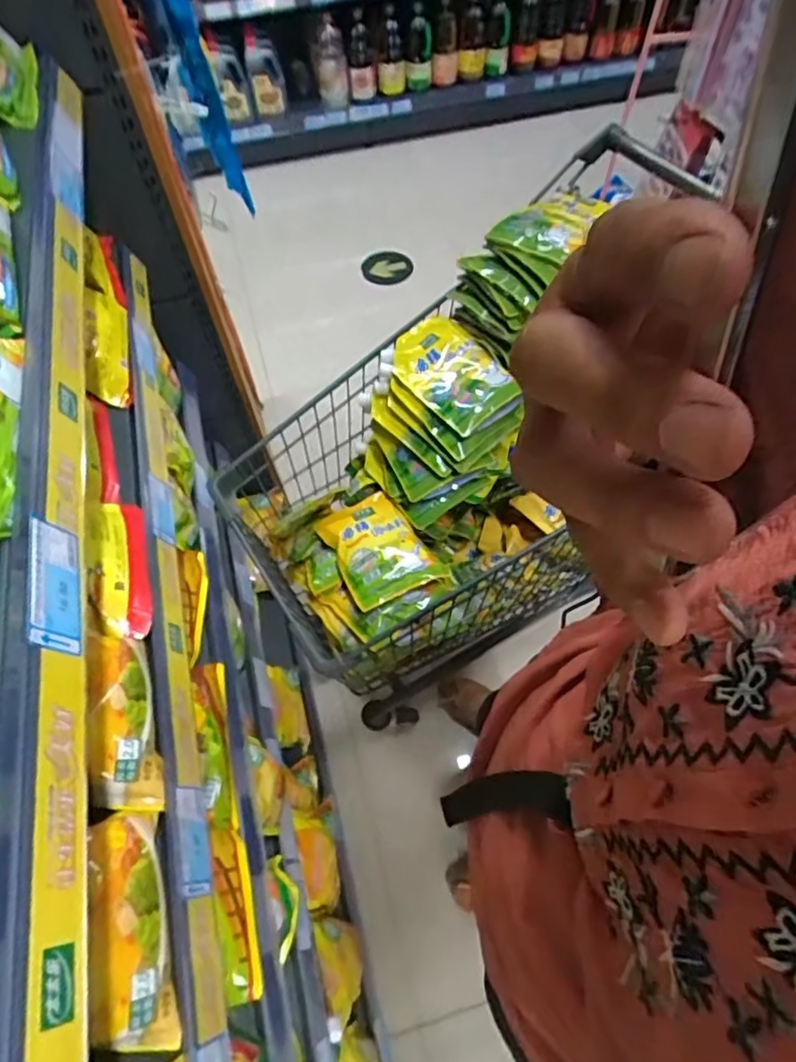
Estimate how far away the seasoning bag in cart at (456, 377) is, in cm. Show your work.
Endpoints: (409, 330), (499, 417)
Actual span ~ 18.4 cm
Apparent span = sqrt((499 - 409)**2 + (417 - 330)**2) = 125 px
Focal length ~ 590 px
Distance from the camera = focal length * actual span / apparent span = 590 * 18.4 / 125 = 86.8 cm
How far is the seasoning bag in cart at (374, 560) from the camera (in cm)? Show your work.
Endpoints: (358, 501), (406, 593)
Actual span ~ 15.6 cm
Apparent span = sqrt((406 - 358)**2 + (593 - 501)**2) = 104 px
Distance from the camera = focal length * actual span / apparent span = 590 * 15.6 / 104 = 88.5 cm
